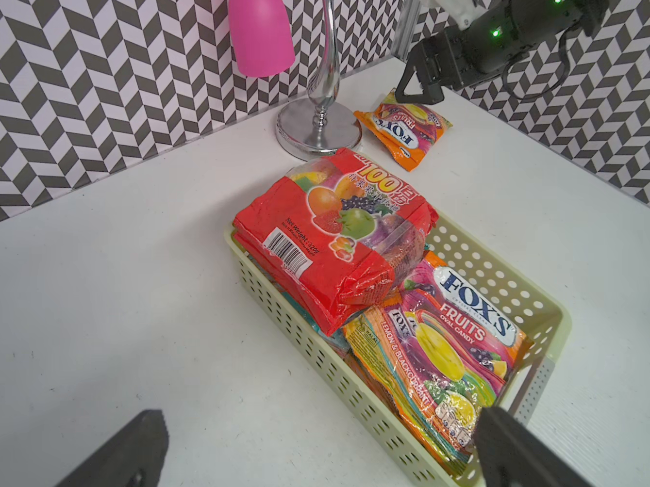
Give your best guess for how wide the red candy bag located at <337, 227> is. 16.2 cm
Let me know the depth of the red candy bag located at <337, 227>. 31.3 cm
